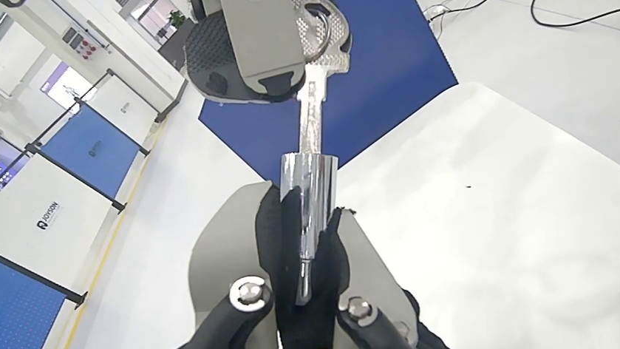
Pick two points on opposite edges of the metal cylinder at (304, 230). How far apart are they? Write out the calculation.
Real size: about 4.8 cm
Endpoints: (300, 304), (310, 153)
Size in the image = sqrt((310 - 300)^2 + (304 - 153)^2) = 151 px
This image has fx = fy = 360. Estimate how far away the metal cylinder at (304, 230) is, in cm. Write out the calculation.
Distance from the camera = focal length * real size / size in the image = 360 * 4.8 / 151 = 11.4 cm
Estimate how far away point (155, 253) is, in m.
2.738
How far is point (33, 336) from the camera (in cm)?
270.7
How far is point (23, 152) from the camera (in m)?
3.610
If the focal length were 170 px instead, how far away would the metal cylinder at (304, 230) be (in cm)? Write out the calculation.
Distance from the camera = focal length * real size / size in the image = 170 * 4.8 / 151 = 5.4 cm
